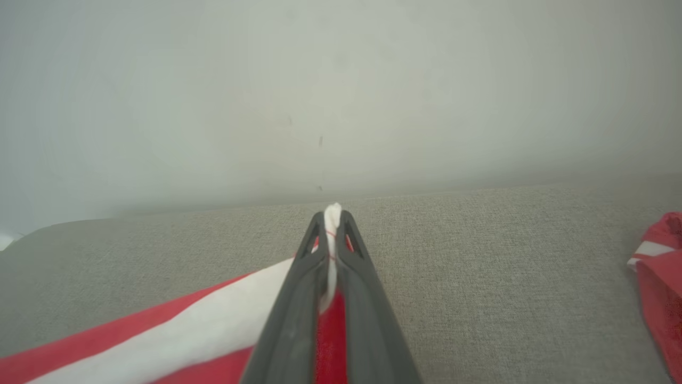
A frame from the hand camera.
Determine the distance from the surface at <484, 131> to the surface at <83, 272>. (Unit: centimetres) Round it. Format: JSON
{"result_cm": 51}
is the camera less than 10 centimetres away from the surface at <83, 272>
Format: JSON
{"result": false}
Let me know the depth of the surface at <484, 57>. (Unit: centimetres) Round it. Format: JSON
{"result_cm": 27}
